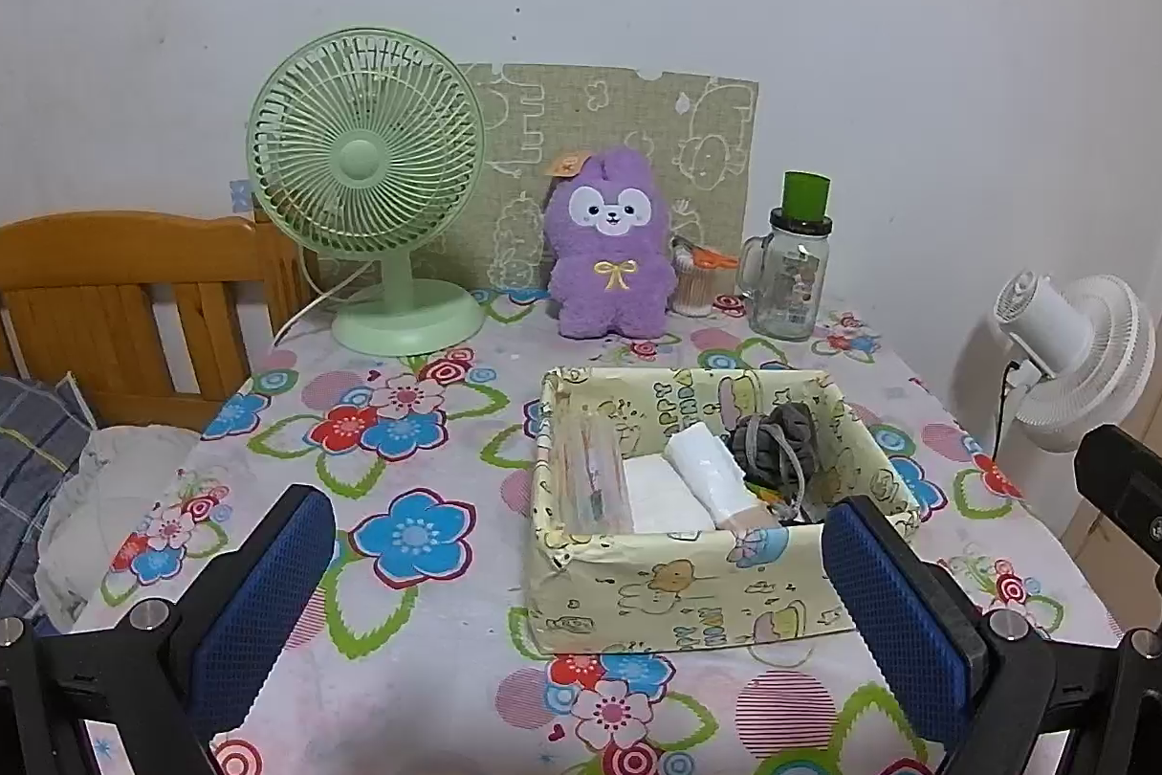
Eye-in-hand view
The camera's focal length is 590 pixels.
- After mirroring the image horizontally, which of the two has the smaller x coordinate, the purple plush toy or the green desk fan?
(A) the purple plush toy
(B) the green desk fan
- A
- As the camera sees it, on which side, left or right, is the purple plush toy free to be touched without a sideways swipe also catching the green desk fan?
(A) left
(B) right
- B
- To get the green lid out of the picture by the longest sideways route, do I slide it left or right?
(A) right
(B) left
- B
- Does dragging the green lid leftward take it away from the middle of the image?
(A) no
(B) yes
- A
